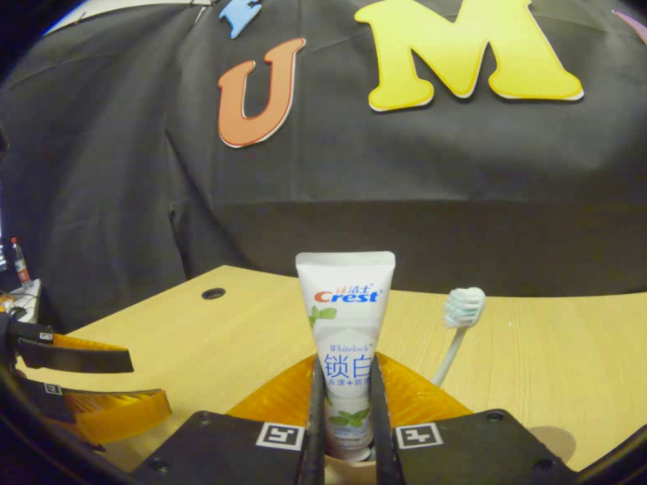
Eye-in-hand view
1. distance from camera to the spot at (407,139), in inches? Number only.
15.1
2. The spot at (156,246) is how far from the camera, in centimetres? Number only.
74.9
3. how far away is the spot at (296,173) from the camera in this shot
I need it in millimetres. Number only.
533
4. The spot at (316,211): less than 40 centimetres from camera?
no
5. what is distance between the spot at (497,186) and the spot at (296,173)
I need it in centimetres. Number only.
38.5
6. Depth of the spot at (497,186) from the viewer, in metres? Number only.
0.317
